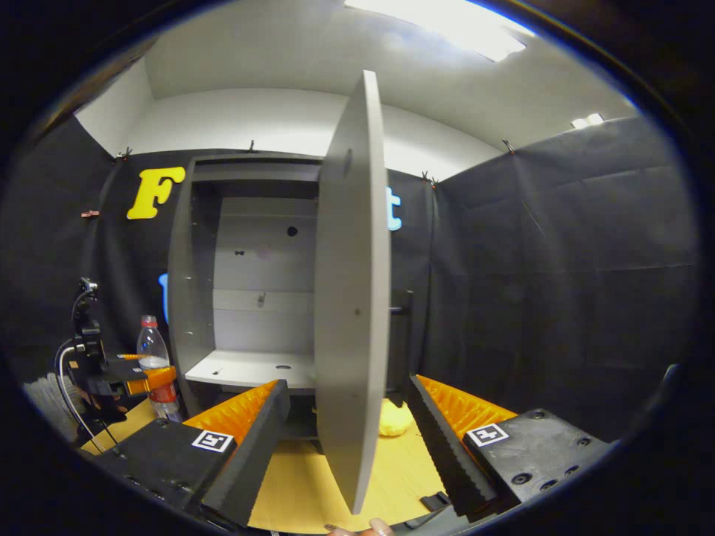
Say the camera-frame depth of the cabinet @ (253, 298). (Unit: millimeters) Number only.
705
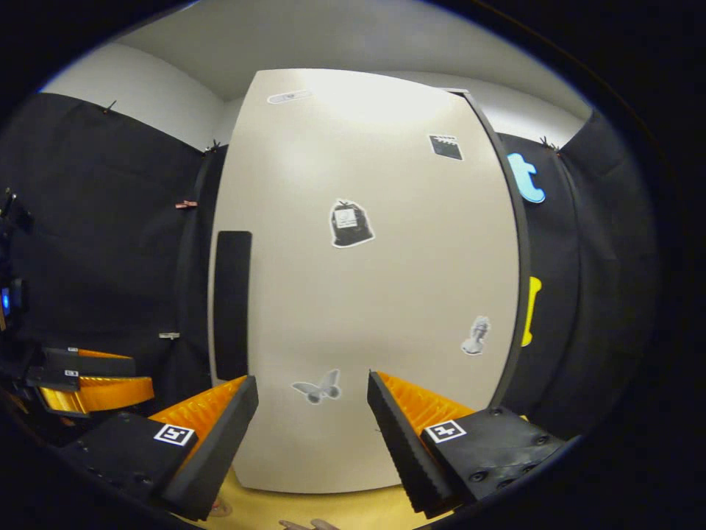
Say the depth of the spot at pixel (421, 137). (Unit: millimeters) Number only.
292
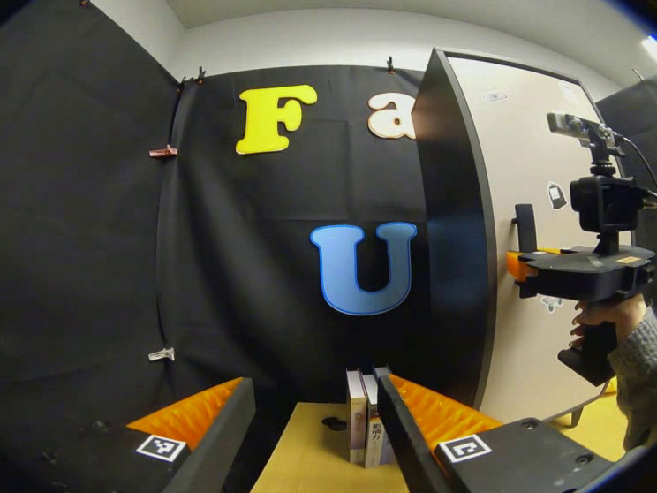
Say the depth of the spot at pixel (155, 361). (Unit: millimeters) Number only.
649
